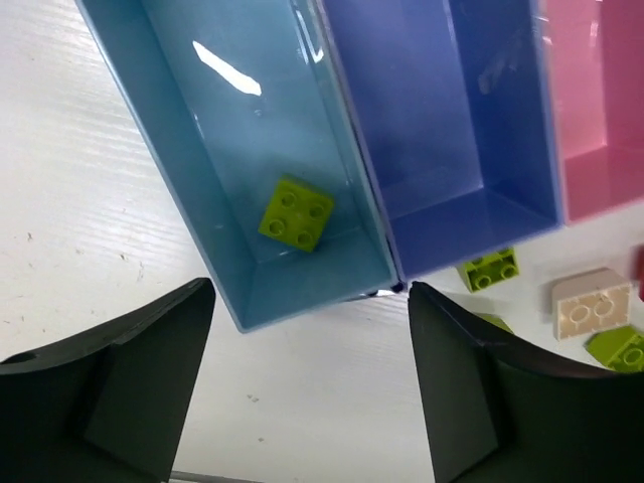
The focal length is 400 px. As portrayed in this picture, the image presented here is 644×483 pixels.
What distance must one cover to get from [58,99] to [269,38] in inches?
4.39

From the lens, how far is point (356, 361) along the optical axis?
27.4 centimetres

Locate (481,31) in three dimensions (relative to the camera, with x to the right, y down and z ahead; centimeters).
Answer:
(7.1, -9.5, 17.4)

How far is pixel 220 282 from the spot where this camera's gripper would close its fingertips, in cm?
4.0

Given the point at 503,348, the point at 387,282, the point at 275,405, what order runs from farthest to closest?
1. the point at 275,405
2. the point at 387,282
3. the point at 503,348

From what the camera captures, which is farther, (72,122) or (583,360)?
(583,360)

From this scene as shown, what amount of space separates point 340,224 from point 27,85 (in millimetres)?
176

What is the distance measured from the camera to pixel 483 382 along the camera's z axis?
2.98 inches

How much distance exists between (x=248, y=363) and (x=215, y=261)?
123 mm

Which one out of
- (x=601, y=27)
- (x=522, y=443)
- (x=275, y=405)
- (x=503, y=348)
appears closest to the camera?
(x=522, y=443)

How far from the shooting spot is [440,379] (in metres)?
0.104

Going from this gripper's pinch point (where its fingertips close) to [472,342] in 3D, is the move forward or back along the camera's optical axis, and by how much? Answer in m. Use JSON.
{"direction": "back", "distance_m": 0.063}

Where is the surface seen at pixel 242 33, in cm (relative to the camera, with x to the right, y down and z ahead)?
(-3.9, -10.4, 19.3)

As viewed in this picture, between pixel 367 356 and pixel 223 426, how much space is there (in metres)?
0.118

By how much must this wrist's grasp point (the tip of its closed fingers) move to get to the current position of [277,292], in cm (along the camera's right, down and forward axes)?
(-1.6, 0.6, 4.4)

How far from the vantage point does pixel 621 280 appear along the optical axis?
24.5 centimetres

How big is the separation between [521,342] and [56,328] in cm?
26.7

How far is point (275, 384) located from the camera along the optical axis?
276mm

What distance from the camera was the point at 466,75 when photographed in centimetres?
20.2

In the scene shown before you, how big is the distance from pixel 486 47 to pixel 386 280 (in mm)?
112

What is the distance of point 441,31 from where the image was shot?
0.651 ft

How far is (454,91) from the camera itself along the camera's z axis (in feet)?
0.687

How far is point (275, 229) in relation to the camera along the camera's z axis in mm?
211

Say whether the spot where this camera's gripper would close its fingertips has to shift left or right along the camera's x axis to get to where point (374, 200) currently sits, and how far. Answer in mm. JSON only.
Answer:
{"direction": "right", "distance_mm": 27}

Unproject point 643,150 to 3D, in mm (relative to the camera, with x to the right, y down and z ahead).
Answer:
(167, -49, 203)

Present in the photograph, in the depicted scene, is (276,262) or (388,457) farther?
(388,457)

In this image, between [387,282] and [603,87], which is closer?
[387,282]
